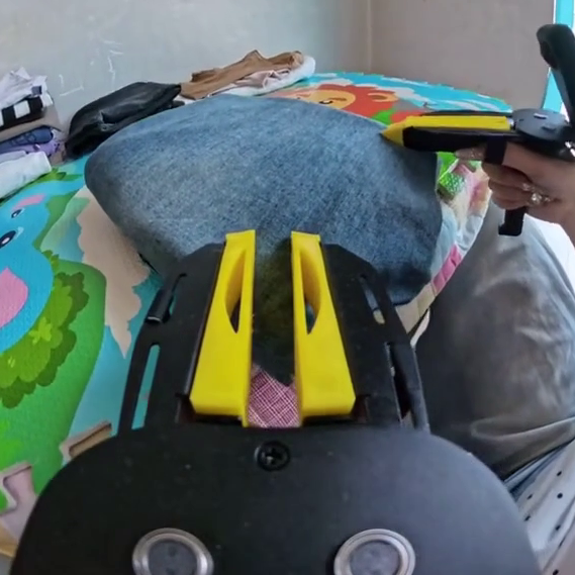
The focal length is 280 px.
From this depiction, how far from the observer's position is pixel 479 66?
1077mm

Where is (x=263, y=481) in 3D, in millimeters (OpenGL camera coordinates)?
(-4, -38, -49)

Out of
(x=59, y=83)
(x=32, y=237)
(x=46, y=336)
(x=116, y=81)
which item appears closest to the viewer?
(x=46, y=336)

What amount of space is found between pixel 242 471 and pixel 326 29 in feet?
6.112

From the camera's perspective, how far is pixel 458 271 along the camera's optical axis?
0.417 meters

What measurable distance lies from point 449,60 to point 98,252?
6.484 feet

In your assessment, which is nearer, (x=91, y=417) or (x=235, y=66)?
(x=91, y=417)

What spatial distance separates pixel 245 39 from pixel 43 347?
4.500 feet

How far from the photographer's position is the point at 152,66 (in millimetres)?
782

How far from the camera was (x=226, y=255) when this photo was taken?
105 millimetres

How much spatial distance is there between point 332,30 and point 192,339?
1873 millimetres

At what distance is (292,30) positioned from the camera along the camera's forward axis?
41.34 inches

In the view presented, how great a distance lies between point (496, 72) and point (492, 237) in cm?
153.0

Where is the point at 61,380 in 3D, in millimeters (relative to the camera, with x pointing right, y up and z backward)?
(-186, -87, -189)

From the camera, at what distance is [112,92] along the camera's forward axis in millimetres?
722

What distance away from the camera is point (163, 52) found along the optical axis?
0.771m

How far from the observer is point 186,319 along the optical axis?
0.084 m

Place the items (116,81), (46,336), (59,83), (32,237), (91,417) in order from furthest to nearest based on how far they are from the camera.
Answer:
(116,81), (59,83), (32,237), (46,336), (91,417)

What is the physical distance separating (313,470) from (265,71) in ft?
3.191

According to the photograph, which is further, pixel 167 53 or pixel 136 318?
pixel 167 53

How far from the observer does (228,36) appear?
88.8 centimetres

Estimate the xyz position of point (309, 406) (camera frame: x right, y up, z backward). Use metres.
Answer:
(0.005, -0.029, -0.067)
